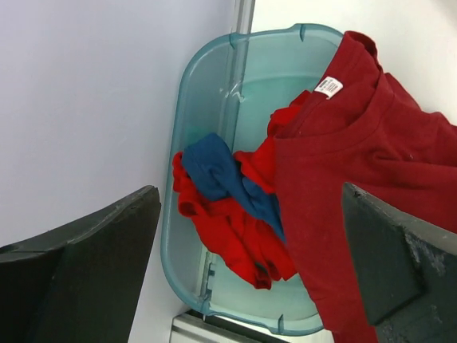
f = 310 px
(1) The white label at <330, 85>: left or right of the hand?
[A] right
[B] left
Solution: [A] right
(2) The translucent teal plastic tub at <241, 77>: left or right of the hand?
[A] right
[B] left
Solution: [B] left
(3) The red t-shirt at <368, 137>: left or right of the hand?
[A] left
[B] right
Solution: [B] right
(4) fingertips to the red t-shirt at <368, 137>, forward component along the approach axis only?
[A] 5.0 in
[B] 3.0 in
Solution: [A] 5.0 in
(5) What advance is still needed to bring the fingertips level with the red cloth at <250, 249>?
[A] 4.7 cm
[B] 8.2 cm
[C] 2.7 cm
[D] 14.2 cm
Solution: [B] 8.2 cm
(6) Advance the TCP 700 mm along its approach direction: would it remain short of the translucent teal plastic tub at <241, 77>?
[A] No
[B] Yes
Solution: [A] No
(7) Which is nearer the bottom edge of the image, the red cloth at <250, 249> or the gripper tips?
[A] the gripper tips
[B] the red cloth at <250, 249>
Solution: [B] the red cloth at <250, 249>
